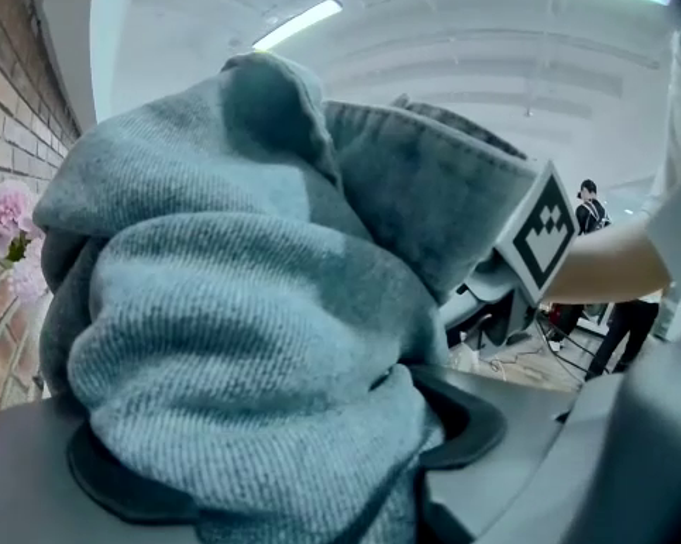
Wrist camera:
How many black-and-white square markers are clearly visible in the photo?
One
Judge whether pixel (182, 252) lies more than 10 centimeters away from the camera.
Nope.
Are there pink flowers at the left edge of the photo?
Yes
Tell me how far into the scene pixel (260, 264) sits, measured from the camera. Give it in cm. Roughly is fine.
Around 7 centimeters.
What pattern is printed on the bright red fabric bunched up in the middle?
The bunched fabric is not bright red or printed; it is plain blue denim.
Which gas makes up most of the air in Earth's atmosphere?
Nitrogen
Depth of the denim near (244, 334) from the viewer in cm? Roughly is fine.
Around 6 centimeters.
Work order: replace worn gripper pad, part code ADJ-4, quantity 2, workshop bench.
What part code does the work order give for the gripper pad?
ADJ-4
